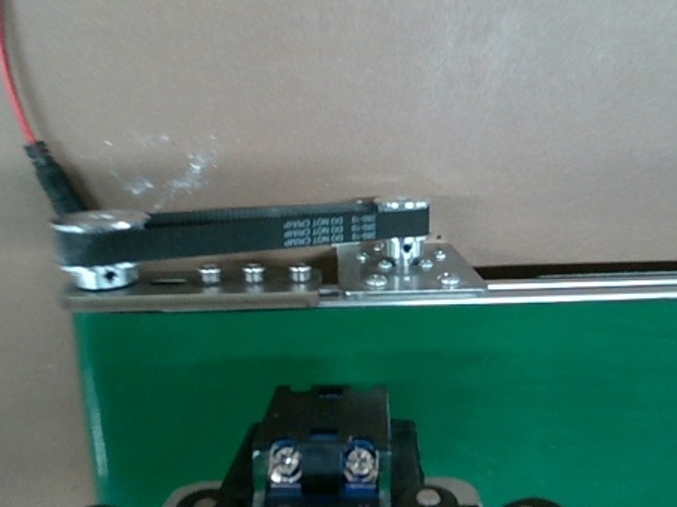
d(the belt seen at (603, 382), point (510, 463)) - 4 cm.
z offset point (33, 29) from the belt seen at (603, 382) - 3 cm.
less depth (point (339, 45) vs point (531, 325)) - Point (531, 325).
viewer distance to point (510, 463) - 20 cm.
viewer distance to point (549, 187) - 25 cm.
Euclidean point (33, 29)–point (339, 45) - 12 cm.
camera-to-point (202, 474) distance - 20 cm.
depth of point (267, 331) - 19 cm.
